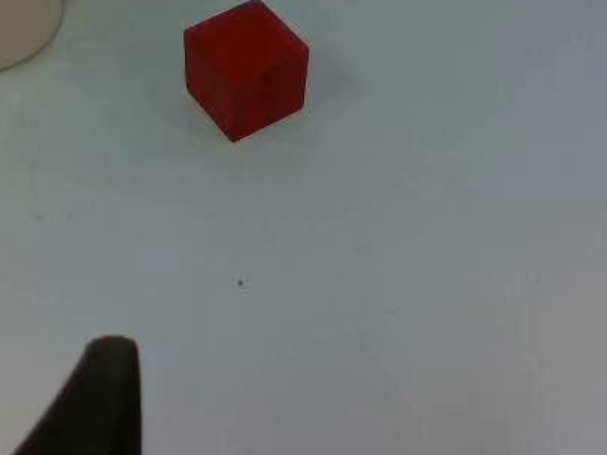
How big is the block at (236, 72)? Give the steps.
Real size ~ 7.0 cm
Opposite edges: (192, 94), (302, 40)
Apparent size = sqrt((302 - 192)**2 + (94 - 40)**2) = 123 px
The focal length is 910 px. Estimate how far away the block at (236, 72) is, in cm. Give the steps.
Distance = focal length * real size / apparent size = 910 * 7.0 / 123 = 51.8 cm
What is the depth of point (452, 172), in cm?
48.0
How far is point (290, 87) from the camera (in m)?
0.49
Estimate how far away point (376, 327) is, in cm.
41.9
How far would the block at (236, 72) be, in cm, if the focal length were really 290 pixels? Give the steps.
Distance = focal length * real size / apparent size = 290 * 7.0 / 123 = 16.5 cm
